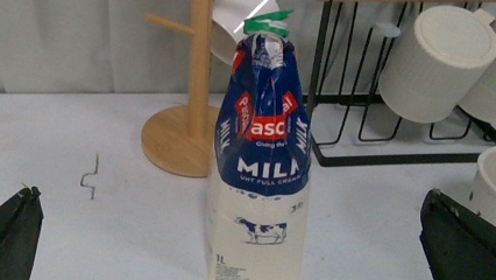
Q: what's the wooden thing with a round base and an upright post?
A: a wooden mug stand
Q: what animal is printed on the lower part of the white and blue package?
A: a cow
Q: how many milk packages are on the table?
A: There is one milk package.
Q: Tell me the distance from the viewpoint to the milk @ (262, 158). (in millimetres) No need to be exact.
A: 300 millimeters
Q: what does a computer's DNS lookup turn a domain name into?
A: an IP address
